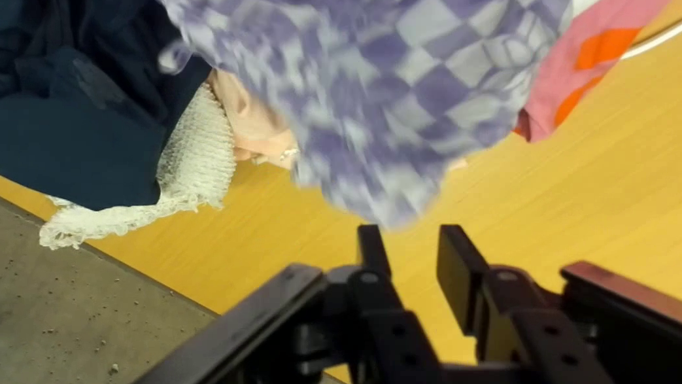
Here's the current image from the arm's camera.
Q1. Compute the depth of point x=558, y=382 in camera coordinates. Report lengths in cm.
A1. About 7.9cm

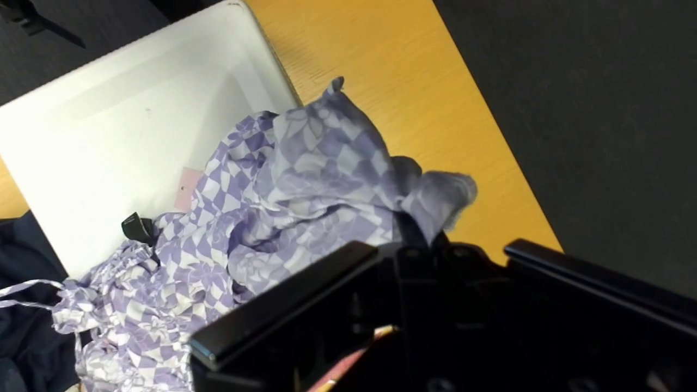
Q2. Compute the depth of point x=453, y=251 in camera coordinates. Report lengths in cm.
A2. About 12.8cm

